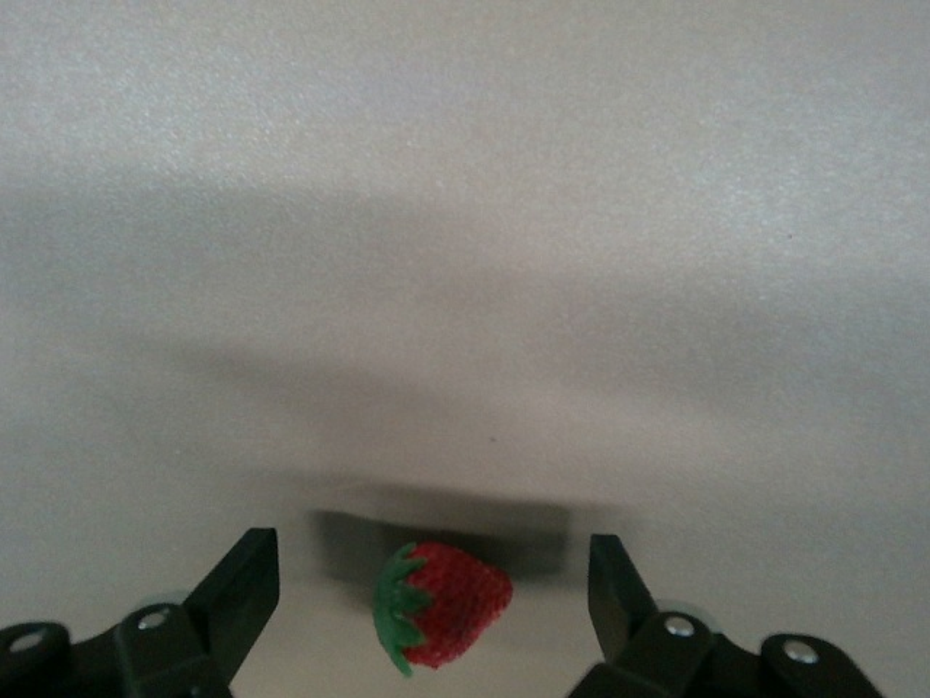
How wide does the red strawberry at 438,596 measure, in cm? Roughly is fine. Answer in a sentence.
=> From the image, the width of the red strawberry at 438,596 is estimated at 3 centimeters.
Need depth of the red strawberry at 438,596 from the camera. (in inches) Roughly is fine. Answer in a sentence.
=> The z-distance from the camera to the red strawberry at 438,596 is 5 inches.
